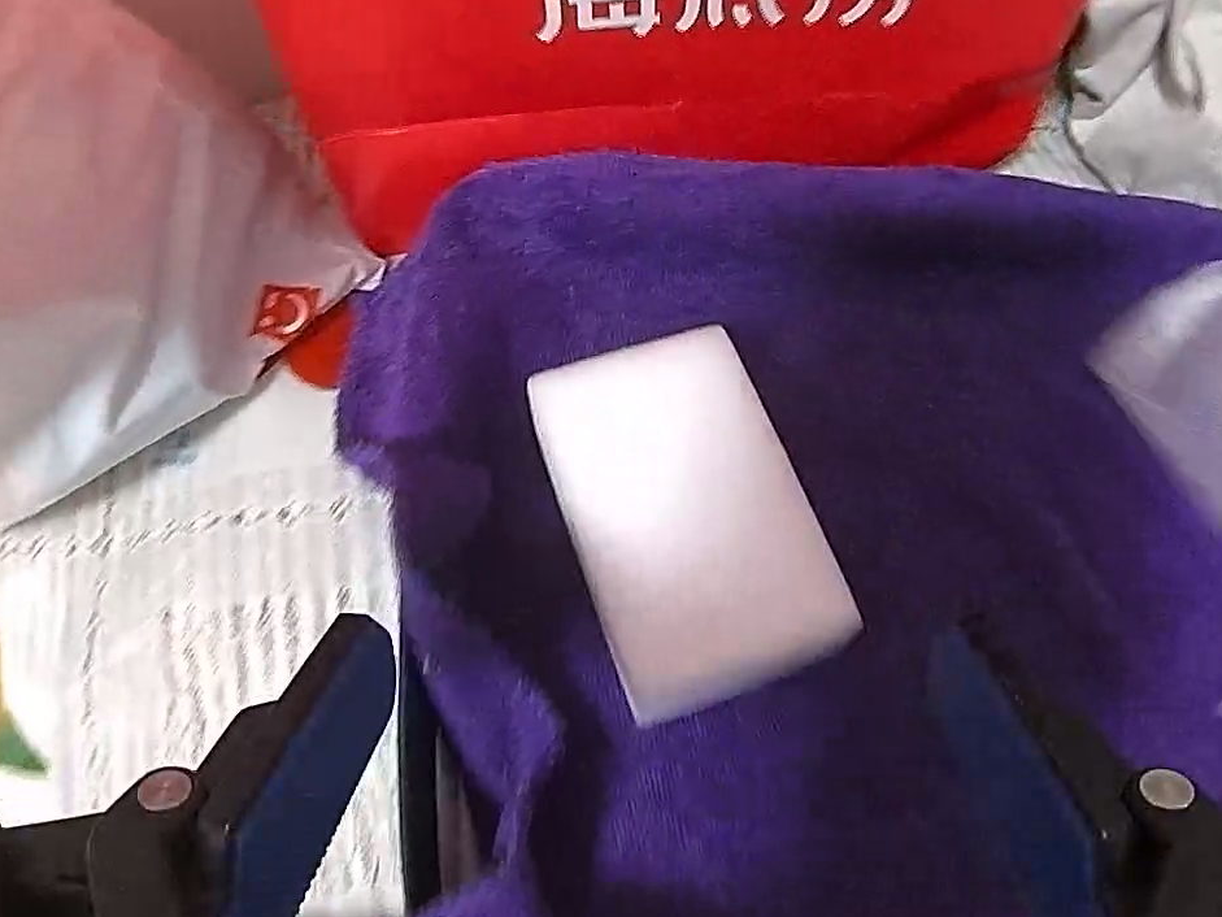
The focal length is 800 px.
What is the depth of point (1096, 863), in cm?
6.1
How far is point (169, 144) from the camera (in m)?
0.167
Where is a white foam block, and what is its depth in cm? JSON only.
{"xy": [710, 568], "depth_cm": 16.3}
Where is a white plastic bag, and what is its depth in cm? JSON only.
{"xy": [11, 276], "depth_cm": 12.7}
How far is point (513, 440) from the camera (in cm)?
20.0
